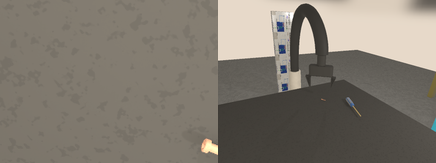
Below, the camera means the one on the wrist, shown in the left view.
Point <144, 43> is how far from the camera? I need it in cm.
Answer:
Roughly 14.6 centimeters from the viewpoint.
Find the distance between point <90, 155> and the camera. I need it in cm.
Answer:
Roughly 17.7 centimeters.
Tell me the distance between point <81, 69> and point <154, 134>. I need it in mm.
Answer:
It comes to 45 millimeters.
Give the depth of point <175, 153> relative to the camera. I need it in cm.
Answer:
About 16.8 centimeters from the camera.
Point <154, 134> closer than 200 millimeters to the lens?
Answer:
Yep.
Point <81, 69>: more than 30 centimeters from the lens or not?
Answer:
Nope.
